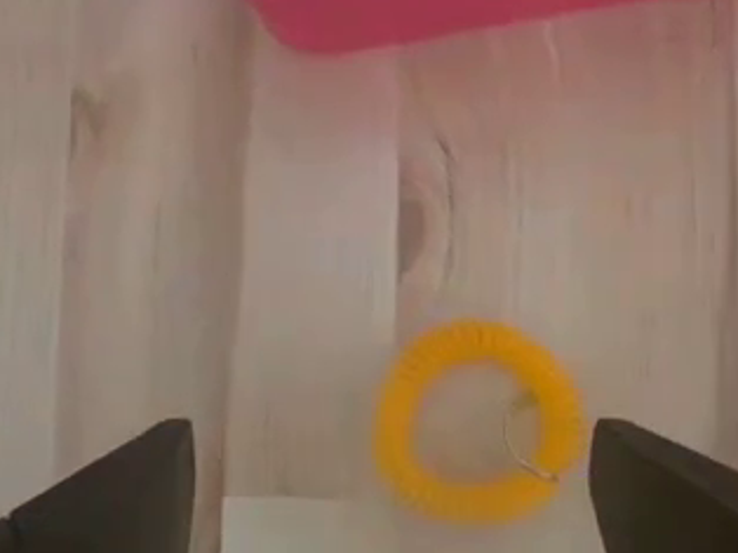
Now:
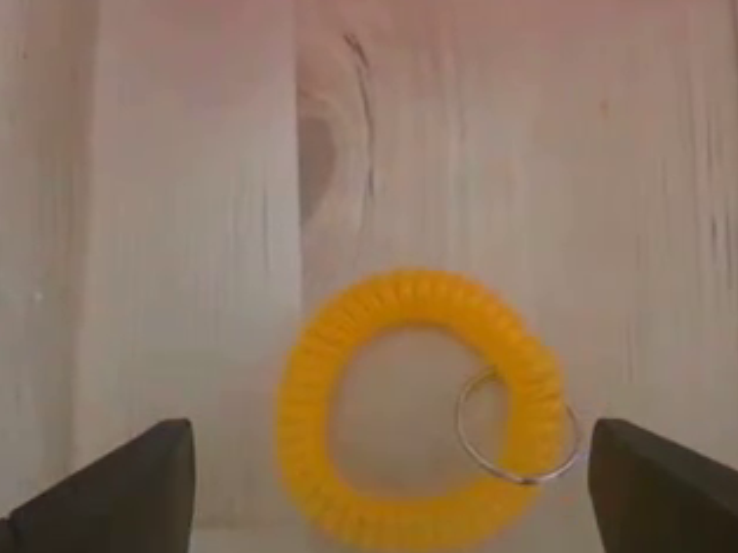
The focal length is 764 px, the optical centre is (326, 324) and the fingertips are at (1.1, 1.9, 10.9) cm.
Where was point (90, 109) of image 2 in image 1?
[243, 185]
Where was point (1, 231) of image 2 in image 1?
[174, 275]
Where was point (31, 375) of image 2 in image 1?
[196, 382]
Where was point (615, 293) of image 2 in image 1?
[627, 344]
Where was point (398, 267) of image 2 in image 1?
[467, 316]
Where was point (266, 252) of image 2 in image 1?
[371, 299]
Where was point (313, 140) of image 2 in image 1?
[410, 216]
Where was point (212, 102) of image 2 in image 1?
[335, 184]
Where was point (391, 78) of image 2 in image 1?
[469, 173]
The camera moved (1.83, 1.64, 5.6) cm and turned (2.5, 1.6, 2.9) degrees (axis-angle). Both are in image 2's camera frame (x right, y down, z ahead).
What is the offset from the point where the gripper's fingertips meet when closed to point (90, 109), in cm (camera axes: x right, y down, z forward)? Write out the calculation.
Match in image 1: (243, 185)
Lens distortion: small
Corrected for the turn = (243, 185) rotated by (-2.5, -1.6, -2.9) degrees = (216, 224)
Disparity in x = 216 - 90 = 126 px
Pixels from centre = 216 - 326 = -110 px
Depth = (focal length * move right - pixels from centre * move ahead) / disparity = (764 * 1.83 - (-110) * 5.6) / 126 = (1398.12 - (-616)) / 126 = 2014.12 / 126 = 16.0 cm
Right of the camera = (x - centre x) * depth / focal length = (90 - 326) * 16.0 / 764 = -4.9 cm
Down from the camera = (y - centre y) * depth / focal length = (109 - 324) * 16.0 / 764 = -4.5 cm
Offset = (right, down, depth) - fingertips = (-4.9, -4.5, 16.0) - (1.1, 1.9, 10.9) = (-6.0, -6.4, 5.1) cm
Between the fingers? no
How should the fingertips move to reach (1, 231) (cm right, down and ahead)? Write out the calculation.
Match in image 1: (174, 275)
Lens distortion: small
Corrected for the turn = (174, 275) rotated by (-2.5, -1.6, -2.9) degrees = (151, 317)
Disparity in x = 151 - 1 = 150 px
Pixels from centre = 151 - 326 = -175 px
Depth = (focal length * move right - pixels from centre * move ahead) / disparity = (764 * 1.83 - (-175) * 5.6) / 150 = (1398.12 - (-980)) / 150 = 2378.12 / 150 = 15.9 cm
Right of the camera = (x - centre x) * depth / focal length = (1 - 326) * 15.9 / 764 = -6.8 cm
Down from the camera = (y - centre y) * depth / focal length = (231 - 324) * 15.9 / 764 = -1.9 cm
Offset = (right, down, depth) - fingertips = (-6.8, -1.9, 15.9) - (1.1, 1.9, 10.9) = (-7.9, -3.8, 5.0) cm
Between the fingers? no
